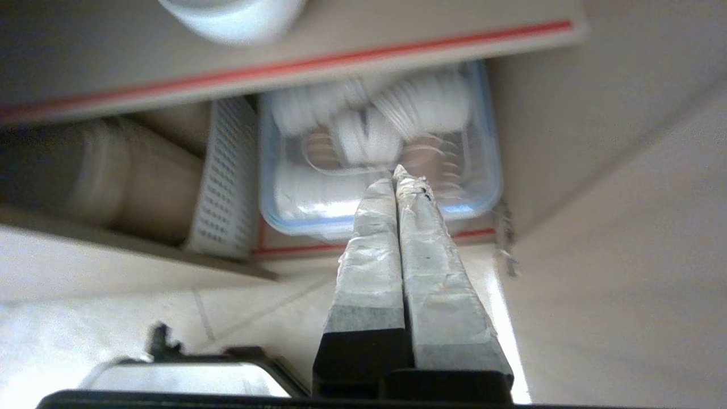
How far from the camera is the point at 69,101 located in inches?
12.58

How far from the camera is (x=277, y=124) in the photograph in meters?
0.525

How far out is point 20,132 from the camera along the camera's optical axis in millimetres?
409

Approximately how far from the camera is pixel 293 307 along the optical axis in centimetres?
73.6

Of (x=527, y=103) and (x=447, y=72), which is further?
(x=447, y=72)

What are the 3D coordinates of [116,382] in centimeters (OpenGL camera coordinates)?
(-34.2, -24.3, -49.7)

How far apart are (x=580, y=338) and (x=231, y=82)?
1.253 ft

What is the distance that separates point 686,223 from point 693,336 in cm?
6.1

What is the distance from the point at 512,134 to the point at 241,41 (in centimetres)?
31.7

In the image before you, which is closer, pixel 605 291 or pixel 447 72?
pixel 605 291

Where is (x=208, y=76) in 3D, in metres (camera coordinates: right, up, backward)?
(-0.131, 0.108, -0.304)

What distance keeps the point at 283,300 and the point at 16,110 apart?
52.3 centimetres

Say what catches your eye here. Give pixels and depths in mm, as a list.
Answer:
- white perforated basket [224,175]: 590 mm

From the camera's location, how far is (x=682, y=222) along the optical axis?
18.2cm

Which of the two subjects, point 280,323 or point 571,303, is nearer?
point 571,303

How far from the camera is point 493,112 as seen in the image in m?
0.475

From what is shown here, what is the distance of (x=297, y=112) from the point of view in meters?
0.530

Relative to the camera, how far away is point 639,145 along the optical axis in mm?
207
